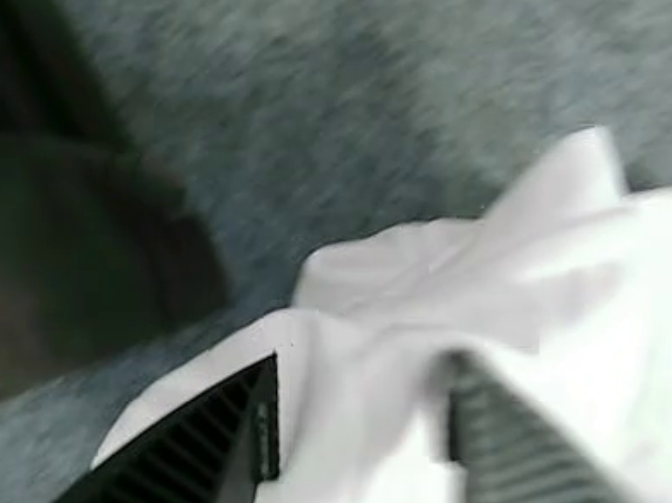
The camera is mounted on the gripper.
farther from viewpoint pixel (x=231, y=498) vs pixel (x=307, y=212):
pixel (x=307, y=212)
